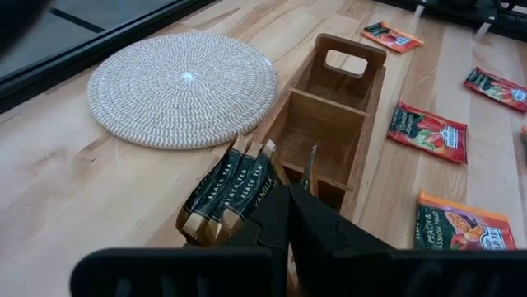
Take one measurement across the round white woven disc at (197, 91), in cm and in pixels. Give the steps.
Actual span ≈ 18.9 cm
Edges: (87, 91), (276, 91)
Span in the image = 276 − 87 = 189 px
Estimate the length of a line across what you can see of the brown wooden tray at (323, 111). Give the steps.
Actual span ≈ 7.8 cm
Edges: (273, 105), (371, 132)
Span in the image = √((371 − 273)² + (132 − 105)²) = 102 px
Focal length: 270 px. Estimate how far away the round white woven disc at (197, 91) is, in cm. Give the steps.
Depth = focal length × actual span / span in the image = 270 × 18.9 / 189 = 27.0 cm
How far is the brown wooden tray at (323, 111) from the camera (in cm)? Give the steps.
Depth = focal length × actual span / span in the image = 270 × 7.8 / 102 = 20.6 cm
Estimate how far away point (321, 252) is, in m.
0.064
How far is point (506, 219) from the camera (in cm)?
21.3
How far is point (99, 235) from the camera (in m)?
0.181
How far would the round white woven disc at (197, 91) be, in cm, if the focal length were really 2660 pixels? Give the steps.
Depth = focal length × actual span / span in the image = 2660 × 18.9 / 189 = 266.0 cm
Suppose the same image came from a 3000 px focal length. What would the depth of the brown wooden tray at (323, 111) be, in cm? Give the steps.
Depth = focal length × actual span / span in the image = 3000 × 7.8 / 102 = 229.4 cm
